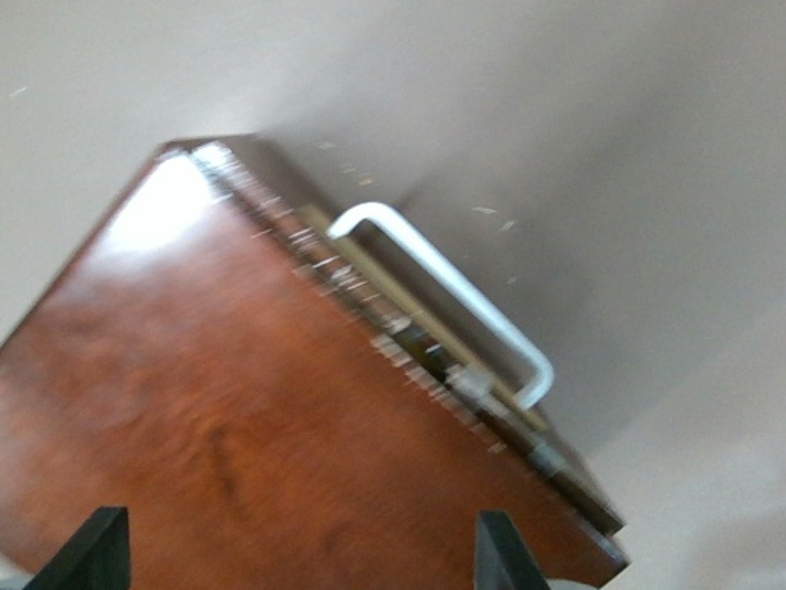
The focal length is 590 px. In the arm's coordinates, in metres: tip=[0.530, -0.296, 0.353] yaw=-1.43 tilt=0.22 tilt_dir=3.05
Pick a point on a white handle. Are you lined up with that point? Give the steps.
White handle: pixel (378, 214)
Going straight down, the gripper lands at: (335, 337)
Error right in the picture ≈ 0.024 m
Error up in the picture ≈ 0.052 m
Picture right, in the arm's axes = (cos(yaw), sin(yaw)) = (cos(-1.43), sin(-1.43)) = (0.140, -0.990)
Picture up, in the arm's axes = (-sin(yaw), cos(yaw)) = (0.990, 0.140)
Move = error right × picture right + error up × picture up = 0.024 × (0.140, -0.990) + 0.052 × (0.990, 0.140) = (0.055, -0.016) m
Goal = tip + move = (0.530, -0.296) + (0.055, -0.016) = (0.585, -0.312) m
Distance to move = √(0.055² + (-0.016)²) = 0.057 m
Lined up (within 0.02 m)? 0.057 ≥ 0.02, so no
